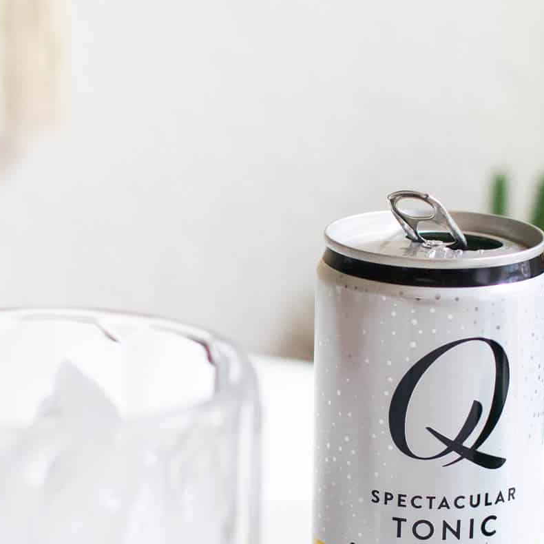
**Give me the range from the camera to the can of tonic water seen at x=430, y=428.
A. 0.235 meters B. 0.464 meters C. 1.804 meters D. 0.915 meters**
B

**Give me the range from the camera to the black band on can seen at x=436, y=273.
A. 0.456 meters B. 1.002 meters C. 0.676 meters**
A

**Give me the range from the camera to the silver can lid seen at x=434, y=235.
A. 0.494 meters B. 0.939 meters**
A

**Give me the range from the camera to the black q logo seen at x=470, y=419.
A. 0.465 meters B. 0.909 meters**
A

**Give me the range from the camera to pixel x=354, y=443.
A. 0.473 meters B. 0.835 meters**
A

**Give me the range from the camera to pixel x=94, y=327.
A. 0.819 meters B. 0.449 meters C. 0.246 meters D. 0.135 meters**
B

